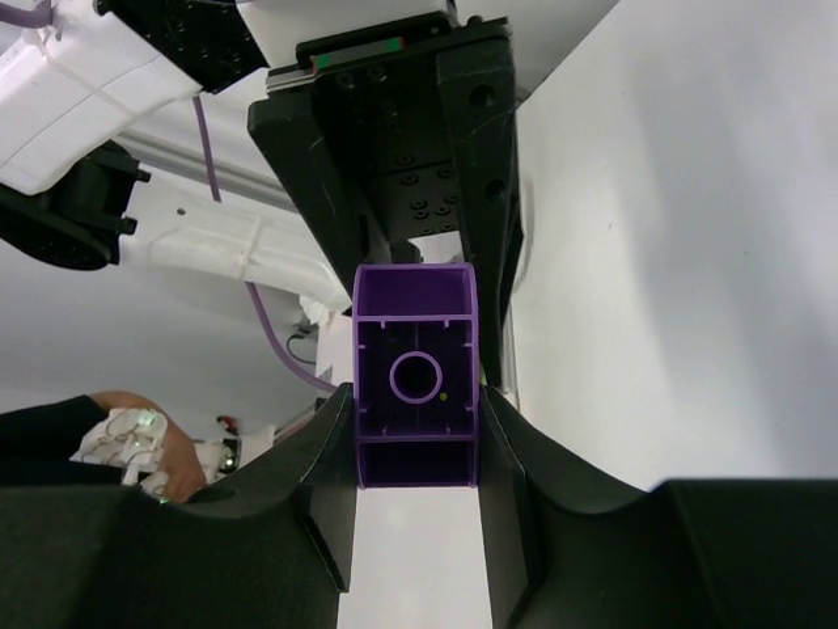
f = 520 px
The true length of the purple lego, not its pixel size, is 58 mm.
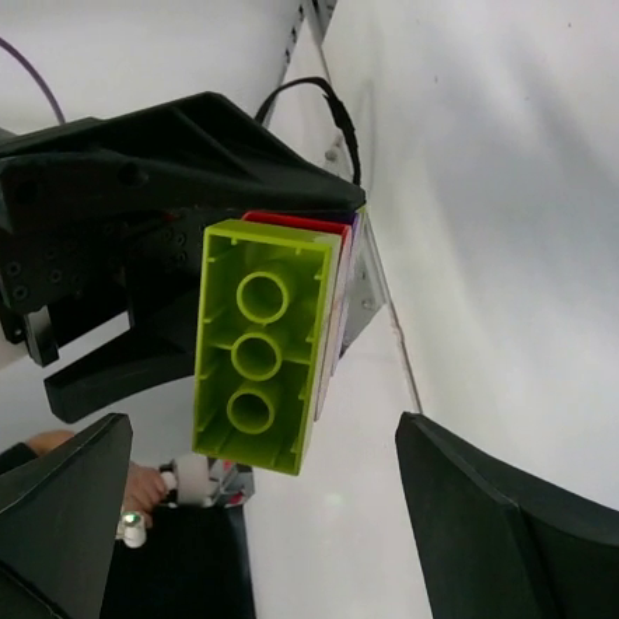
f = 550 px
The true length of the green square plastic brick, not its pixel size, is 65 mm.
